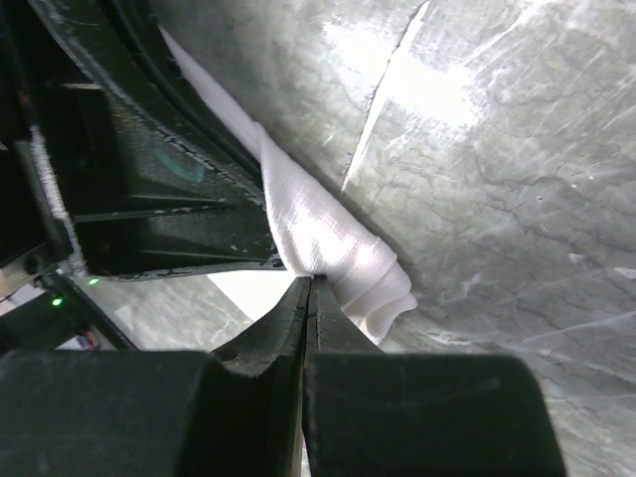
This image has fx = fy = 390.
Query: does point (582, 271) exceed 20 cm in distance from the camera
Result: No.
Query: Find the distance between point (324, 35) and point (593, 116). Answer in cm.
Result: 7.4 cm.
Query: Do you think point (201, 459) or point (324, 35) is closer to the camera?
Result: Point (201, 459).
Query: What distance is there between point (582, 271) and point (587, 410) (cm)?
Result: 5.2 cm.
Query: If I'm looking through this camera, how far away is point (593, 116) (cm)?
Result: 8.6 cm.
